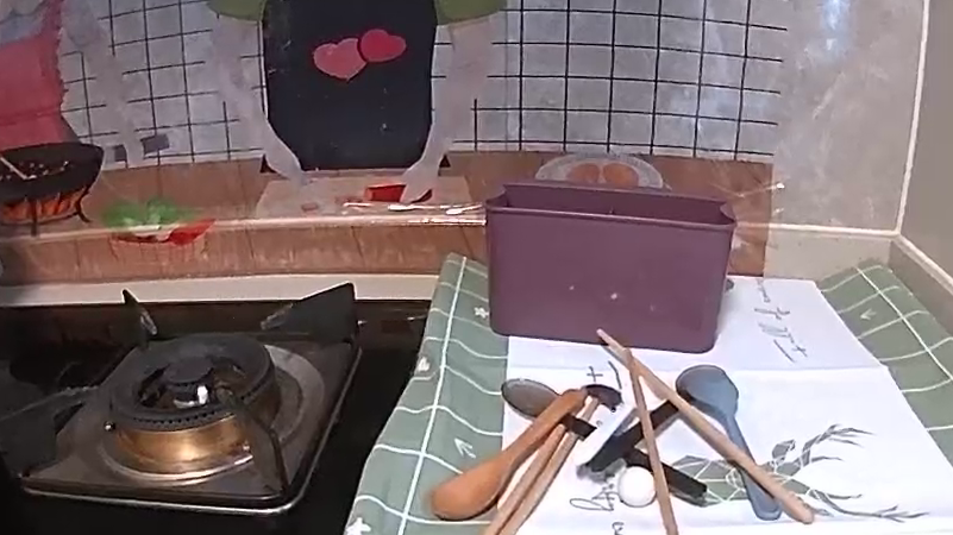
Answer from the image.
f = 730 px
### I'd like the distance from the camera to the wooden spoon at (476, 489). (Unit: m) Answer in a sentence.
The wooden spoon at (476, 489) is at a depth of 0.402 m.

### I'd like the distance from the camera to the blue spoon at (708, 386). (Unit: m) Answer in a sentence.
The blue spoon at (708, 386) is at a depth of 0.500 m.

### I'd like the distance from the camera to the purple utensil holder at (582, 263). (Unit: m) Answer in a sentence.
The purple utensil holder at (582, 263) is at a depth of 0.541 m.

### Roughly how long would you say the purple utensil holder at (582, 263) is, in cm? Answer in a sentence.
The physical length of the purple utensil holder at (582, 263) comes to roughly 17.9 cm.

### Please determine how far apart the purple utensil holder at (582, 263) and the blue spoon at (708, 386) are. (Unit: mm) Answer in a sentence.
In the real scene, the purple utensil holder at (582, 263) and the blue spoon at (708, 386) are separated by 131 mm, point to point.

